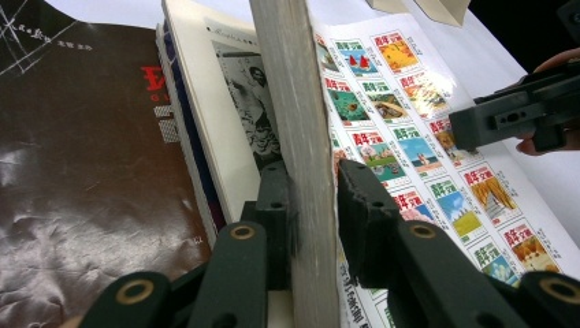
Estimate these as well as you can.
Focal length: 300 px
From the viewpoint of this photo, pixel (357,88) is 7.4 inches away.
A straight line from pixel (69,219) to pixel (89,85) would be 2.6 inches long.
Seen from the camera, pixel (69,219) lies at a depth of 4.2 inches.
Pixel (318,265) lies at roughly 3.3 inches from the camera.
From where the picture was taken, pixel (89,85) is about 5.4 inches away.
In this image, the depth of pixel (365,133) is roughly 6.8 inches.
The estimated depth of pixel (443,249) from the camera is 2.5 inches.
Pixel (264,202) is at a depth of 3.2 inches.
